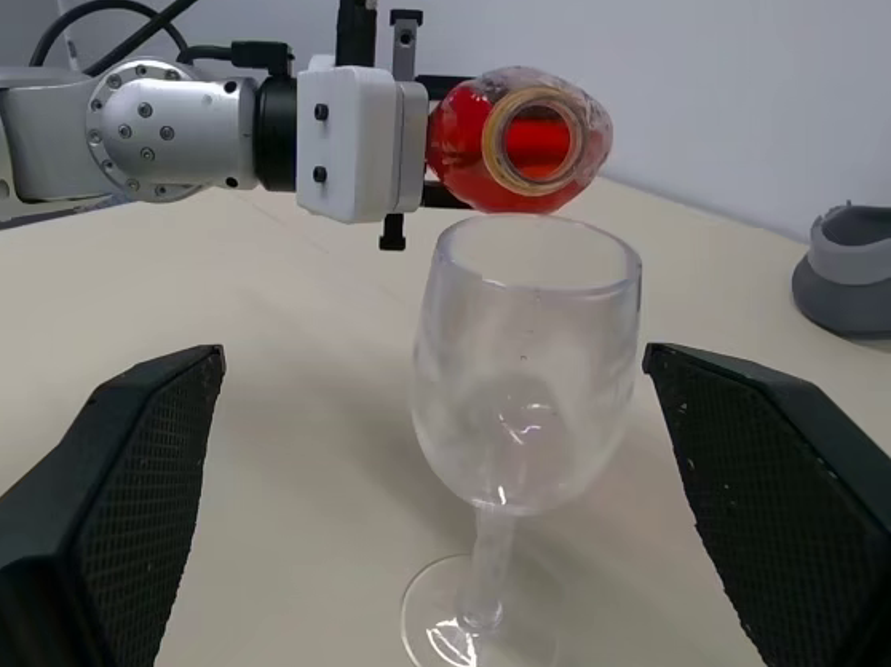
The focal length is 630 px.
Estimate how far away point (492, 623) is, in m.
0.27
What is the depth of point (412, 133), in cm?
21.3
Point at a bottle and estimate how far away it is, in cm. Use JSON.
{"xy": [516, 141], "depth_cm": 20.4}
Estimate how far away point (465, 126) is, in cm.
20.9
